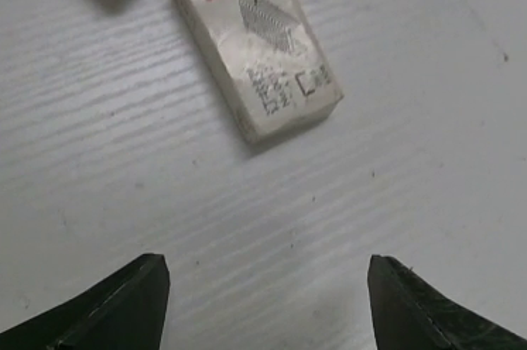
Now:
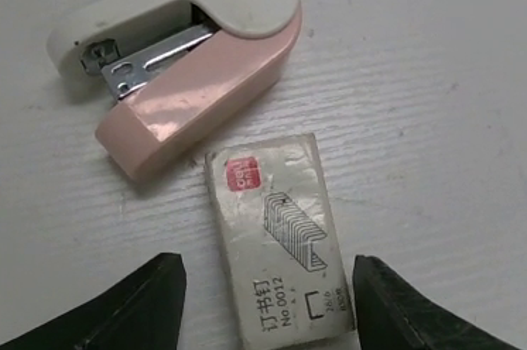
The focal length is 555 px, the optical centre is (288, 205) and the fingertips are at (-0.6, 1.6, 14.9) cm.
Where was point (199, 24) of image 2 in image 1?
out of view
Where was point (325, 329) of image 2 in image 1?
[319, 101]
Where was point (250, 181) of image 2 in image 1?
out of view
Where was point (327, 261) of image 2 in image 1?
[306, 44]
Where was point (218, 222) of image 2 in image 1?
[195, 28]
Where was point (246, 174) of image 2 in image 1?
out of view
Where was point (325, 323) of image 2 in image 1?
[318, 96]
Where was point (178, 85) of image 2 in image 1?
out of view
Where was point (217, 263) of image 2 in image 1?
[201, 65]
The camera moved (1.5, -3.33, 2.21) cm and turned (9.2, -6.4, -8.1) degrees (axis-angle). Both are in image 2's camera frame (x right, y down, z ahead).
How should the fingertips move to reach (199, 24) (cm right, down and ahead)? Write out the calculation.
Match in image 1: out of view, so can't triangulate
Depth by eye: about 14.5 cm
Right of the camera = (x - centre x) * depth / focal length = (199 - 288) * 14.5 / 555 = -2.3 cm
Down from the camera = (y - centre y) * depth / focal length = (24 - 205) * 14.5 / 555 = -4.7 cm
Offset = (right, down, depth) - fingertips = (-2.3, -4.7, 14.5) - (-0.6, 1.6, 14.9) = (-1.7, -6.3, -0.4) cm
If I closed now, would that point be between the fingertips? no
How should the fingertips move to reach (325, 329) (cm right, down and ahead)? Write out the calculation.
Match in image 1: (319, 101)
Lens distortion: small
With the camera's turn undone = (319, 101) rotated by (-9.2, 6.4, 8.1) degrees = (389, 200)
Disparity in y = 200 - 329 = -129 px
Pixels from centre = 200 - 205 = -5 px
Depth = (focal length * move down - pixels from centre * move ahead) / disparity = (555 * (-3.33) - (-5) * 2.21) / (-129) = (-1848.15 - (-11.05)) / (-129) = -1837.1 / (-129) = 14.2 cm
Right of the camera = (x - centre x) * depth / focal length = (325 - 288) * 14.2 / 555 = 0.9 cm
Down from the camera = (y - centre y) * depth / focal length = (329 - 205) * 14.2 / 555 = 3.2 cm
Offset = (right, down, depth) - fingertips = (0.9, 3.2, 14.2) - (-0.6, 1.6, 14.9) = (1.5, 1.6, -0.7) cm
If I closed now, would that point be between the fingertips? yes
